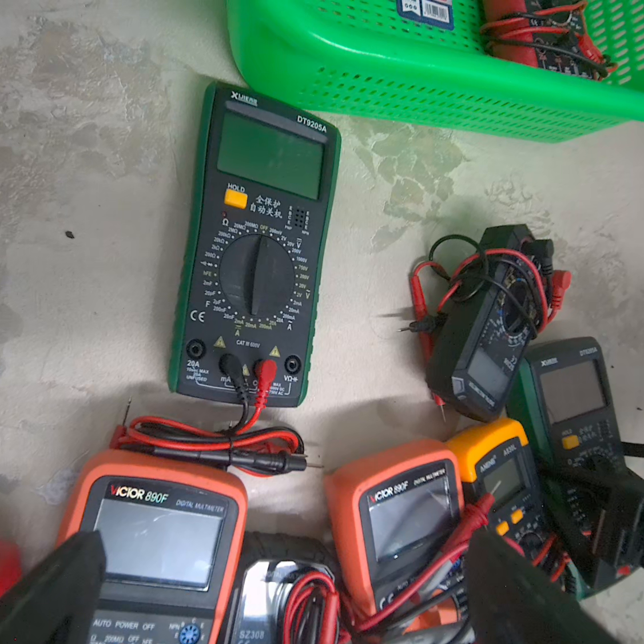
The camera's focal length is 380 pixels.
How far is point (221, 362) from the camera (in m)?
0.20
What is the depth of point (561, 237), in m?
0.33
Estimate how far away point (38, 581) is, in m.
0.07
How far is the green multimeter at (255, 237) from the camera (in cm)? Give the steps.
Real size ≈ 16.3 cm
Opposite edges: (233, 402), (275, 100)
Size in the image = √((275 - 233)² + (402 - 100)²) = 305 px
Depth = focal length · real size / size in the image = 380 · 16.3 / 305 = 20.3 cm
